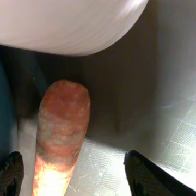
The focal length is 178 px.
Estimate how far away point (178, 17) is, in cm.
8.0
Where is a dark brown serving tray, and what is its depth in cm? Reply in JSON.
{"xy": [180, 135], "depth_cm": 9.4}
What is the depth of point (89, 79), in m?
0.101
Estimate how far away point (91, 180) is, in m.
0.120
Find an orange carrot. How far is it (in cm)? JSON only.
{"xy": [62, 125], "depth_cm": 8.7}
